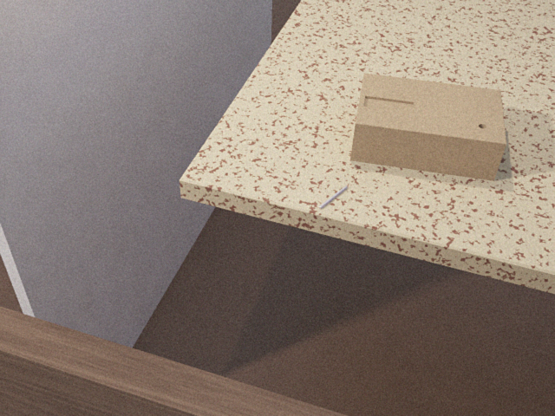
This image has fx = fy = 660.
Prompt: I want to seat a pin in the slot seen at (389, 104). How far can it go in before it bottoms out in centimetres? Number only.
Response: 0.3

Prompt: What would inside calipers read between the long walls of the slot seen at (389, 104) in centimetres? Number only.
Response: 2.1

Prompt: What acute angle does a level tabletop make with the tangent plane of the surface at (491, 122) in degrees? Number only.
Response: 0

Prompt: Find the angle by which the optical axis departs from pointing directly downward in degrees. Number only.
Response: 46

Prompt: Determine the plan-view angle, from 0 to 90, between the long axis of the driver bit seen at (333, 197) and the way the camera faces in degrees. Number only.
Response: 40

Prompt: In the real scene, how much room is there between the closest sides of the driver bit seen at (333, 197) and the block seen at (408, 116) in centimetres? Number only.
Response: 4.7

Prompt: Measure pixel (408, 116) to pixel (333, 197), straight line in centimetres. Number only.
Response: 12.7

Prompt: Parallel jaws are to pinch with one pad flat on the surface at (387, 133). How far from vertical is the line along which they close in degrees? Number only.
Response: 90

